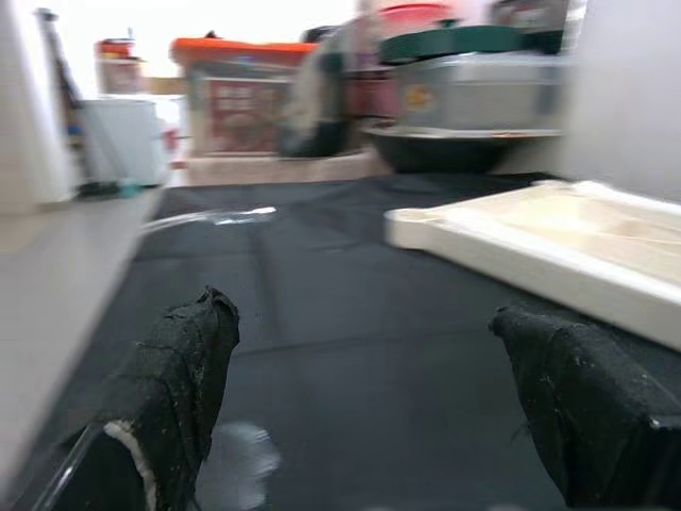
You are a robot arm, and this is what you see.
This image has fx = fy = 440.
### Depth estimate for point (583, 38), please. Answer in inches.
~33.6 inches.

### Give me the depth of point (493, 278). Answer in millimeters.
~451 millimeters.

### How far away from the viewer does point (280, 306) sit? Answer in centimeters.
~38.5 centimeters.

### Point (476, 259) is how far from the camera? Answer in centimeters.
~46.5 centimeters.

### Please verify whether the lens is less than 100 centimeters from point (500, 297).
Yes.

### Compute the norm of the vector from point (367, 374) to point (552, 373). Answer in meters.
~0.229 meters.

